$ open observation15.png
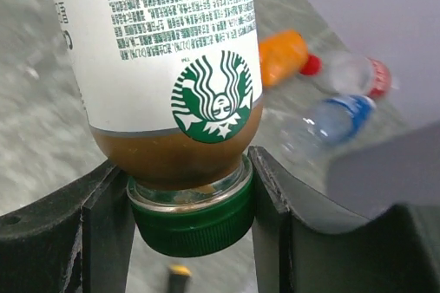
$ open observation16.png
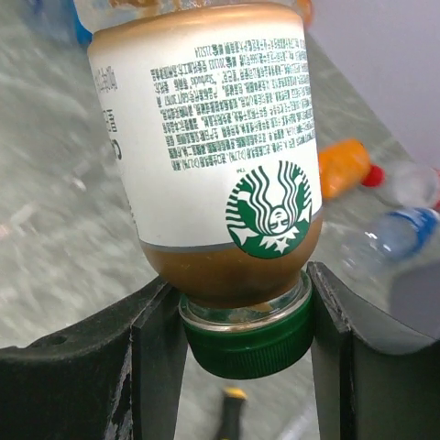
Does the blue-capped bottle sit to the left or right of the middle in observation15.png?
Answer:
Right
